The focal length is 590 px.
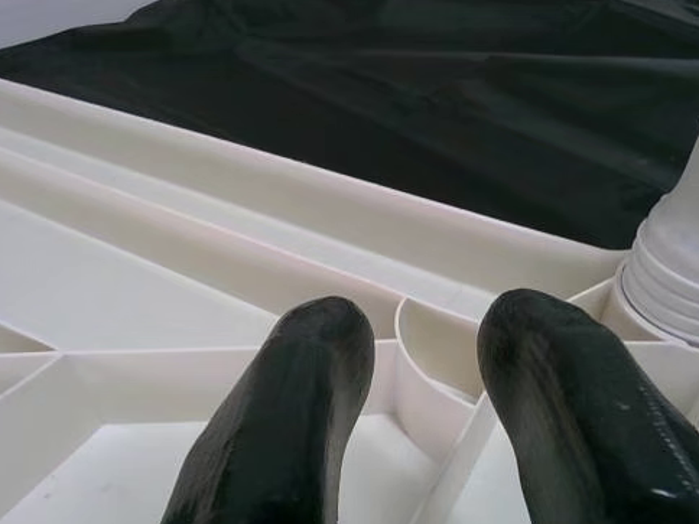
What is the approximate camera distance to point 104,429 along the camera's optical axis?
0.179 meters

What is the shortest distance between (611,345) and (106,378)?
14.4cm

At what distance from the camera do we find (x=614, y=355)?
70mm

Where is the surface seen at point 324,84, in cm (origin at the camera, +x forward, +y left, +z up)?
(40.8, 1.7, 12.1)

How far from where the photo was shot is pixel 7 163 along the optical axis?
0.288 metres

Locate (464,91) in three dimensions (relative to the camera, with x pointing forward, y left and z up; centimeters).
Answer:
(38.5, -7.5, 11.1)

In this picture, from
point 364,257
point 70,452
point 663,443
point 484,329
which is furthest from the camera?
point 364,257

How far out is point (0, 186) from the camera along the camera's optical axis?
0.965 feet

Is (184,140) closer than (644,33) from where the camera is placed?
Yes

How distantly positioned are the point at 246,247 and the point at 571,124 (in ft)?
0.734

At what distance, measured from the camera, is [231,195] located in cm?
27.5

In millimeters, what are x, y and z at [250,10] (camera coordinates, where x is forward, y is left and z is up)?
(500, 82, 208)

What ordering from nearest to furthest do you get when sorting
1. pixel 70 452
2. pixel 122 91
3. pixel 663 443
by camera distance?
pixel 663 443, pixel 70 452, pixel 122 91

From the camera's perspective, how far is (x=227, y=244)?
0.217 metres

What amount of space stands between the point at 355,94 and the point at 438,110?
0.192ft

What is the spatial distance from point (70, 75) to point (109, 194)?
8.69 inches

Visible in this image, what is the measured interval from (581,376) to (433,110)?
1.058ft

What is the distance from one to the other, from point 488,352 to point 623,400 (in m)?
0.033

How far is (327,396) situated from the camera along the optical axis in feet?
0.226

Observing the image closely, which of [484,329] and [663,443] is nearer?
[663,443]

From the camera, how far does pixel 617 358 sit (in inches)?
2.72

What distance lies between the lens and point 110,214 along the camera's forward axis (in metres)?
0.254

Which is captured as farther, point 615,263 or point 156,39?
point 156,39
